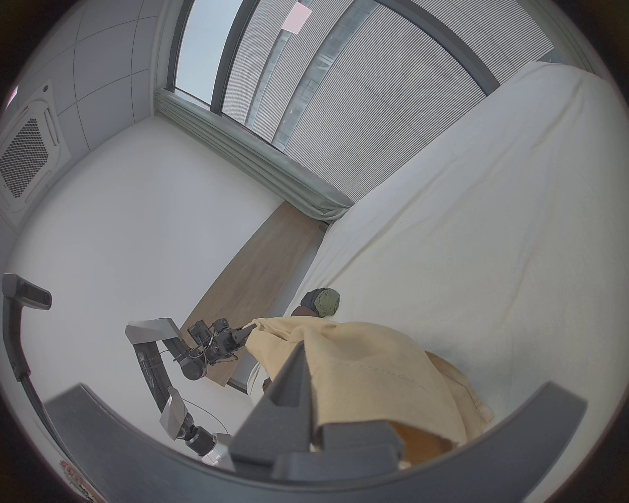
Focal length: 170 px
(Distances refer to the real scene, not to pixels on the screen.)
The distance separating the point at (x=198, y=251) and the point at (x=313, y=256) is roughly 86.0 centimetres.
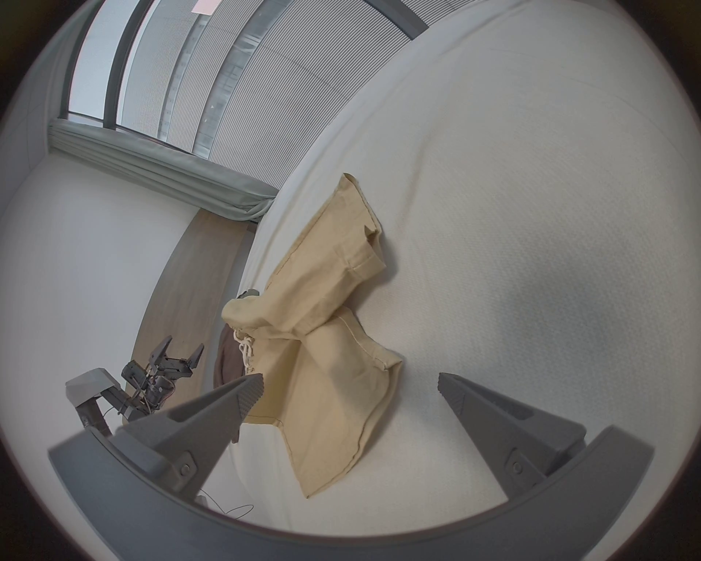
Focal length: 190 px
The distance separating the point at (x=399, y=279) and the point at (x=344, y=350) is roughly 7.1 centimetres.
